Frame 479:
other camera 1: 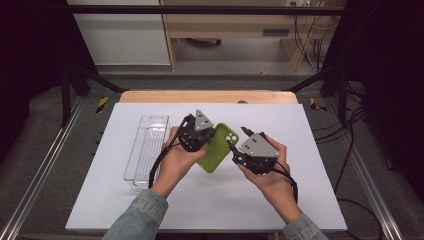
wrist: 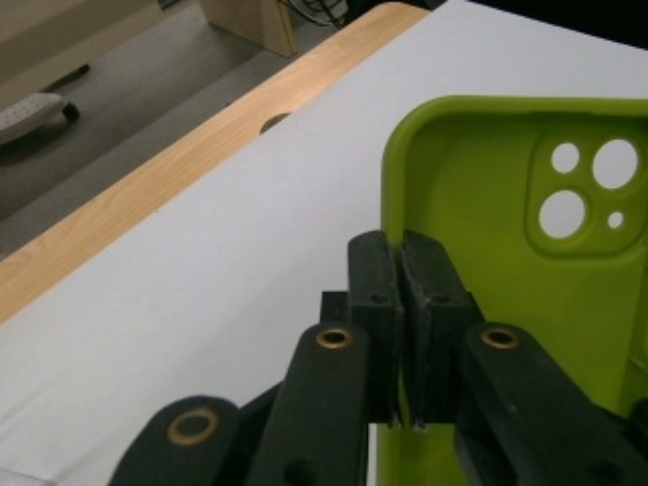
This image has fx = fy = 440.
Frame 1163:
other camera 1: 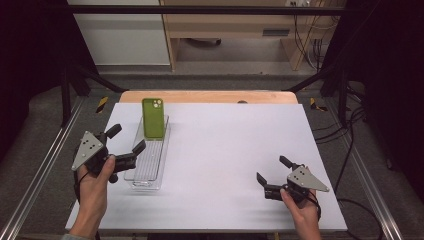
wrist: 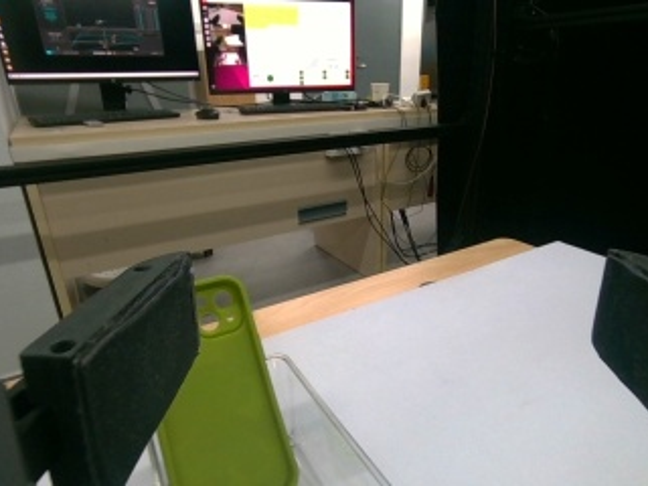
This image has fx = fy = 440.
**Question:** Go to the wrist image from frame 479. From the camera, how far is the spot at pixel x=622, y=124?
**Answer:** Roughly 8.9 centimeters.

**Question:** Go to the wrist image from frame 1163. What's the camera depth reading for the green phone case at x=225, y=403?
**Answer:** Maybe 29.3 centimeters.

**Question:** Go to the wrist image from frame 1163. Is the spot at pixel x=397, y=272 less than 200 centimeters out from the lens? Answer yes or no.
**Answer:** Yes

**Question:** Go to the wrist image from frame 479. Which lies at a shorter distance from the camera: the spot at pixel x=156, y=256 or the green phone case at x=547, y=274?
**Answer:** That's the green phone case at x=547, y=274.

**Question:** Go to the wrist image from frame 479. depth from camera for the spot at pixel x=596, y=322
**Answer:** It's roughly 10.2 centimeters from the lens.

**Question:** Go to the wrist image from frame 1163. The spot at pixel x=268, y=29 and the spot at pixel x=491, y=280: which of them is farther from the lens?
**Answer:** The spot at pixel x=268, y=29, it's more distant.

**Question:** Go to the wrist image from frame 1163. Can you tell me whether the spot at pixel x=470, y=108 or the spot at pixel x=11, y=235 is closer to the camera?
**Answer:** The spot at pixel x=11, y=235, by the look of it.

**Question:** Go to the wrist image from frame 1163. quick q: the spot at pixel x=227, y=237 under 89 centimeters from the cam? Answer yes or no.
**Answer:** No

